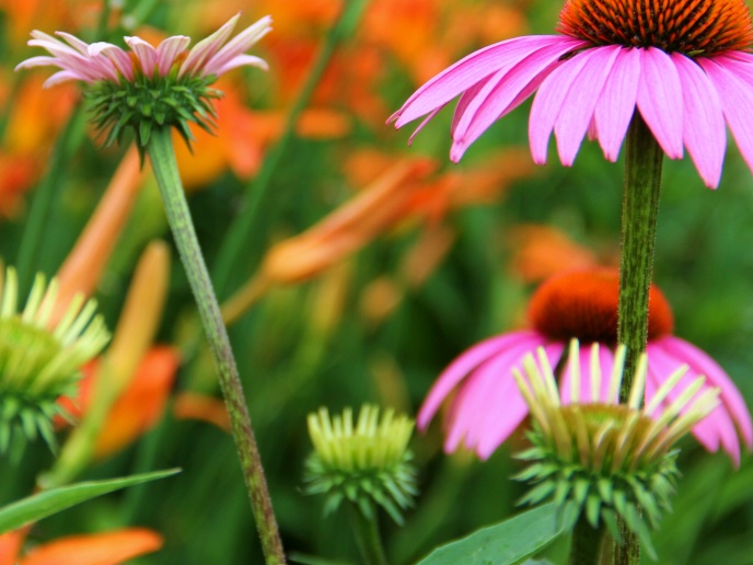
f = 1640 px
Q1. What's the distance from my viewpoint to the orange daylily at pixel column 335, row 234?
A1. 17.7 inches

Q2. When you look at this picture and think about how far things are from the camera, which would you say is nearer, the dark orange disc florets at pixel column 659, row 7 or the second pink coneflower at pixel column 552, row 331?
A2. the dark orange disc florets

